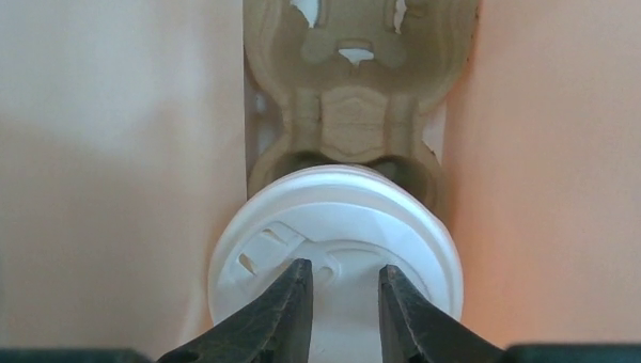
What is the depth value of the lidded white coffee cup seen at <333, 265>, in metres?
0.151 m
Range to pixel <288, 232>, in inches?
5.9 in
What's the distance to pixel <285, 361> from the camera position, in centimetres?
8.8 cm
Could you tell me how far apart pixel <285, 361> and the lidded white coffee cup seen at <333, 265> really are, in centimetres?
6.4 cm
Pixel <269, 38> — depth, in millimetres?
167 mm
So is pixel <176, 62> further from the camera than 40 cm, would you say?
Nope
